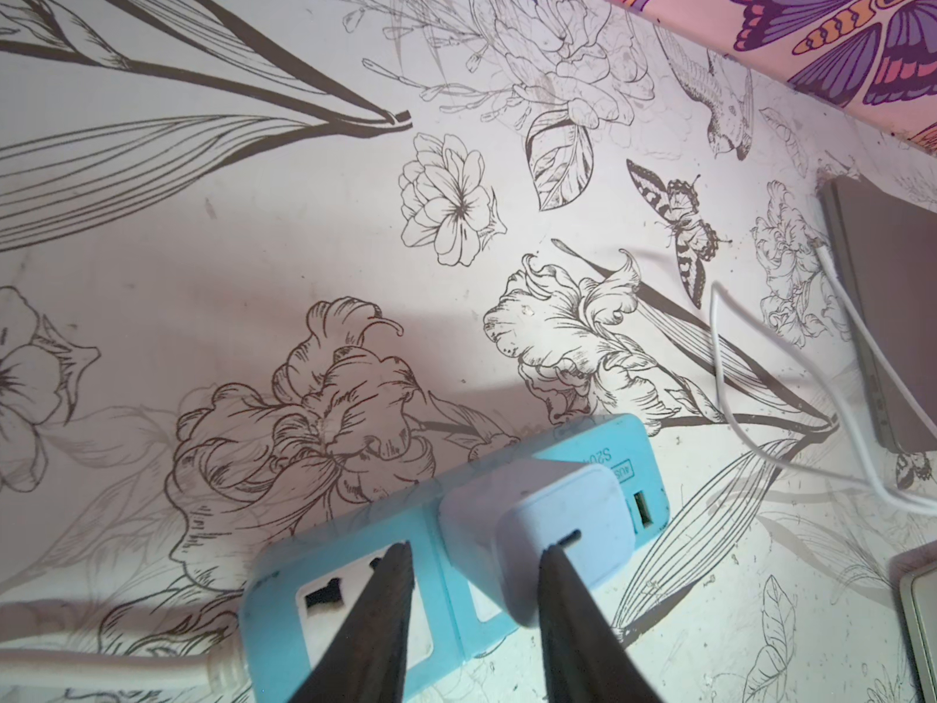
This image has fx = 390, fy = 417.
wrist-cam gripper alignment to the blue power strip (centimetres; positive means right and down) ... [-1, 5]
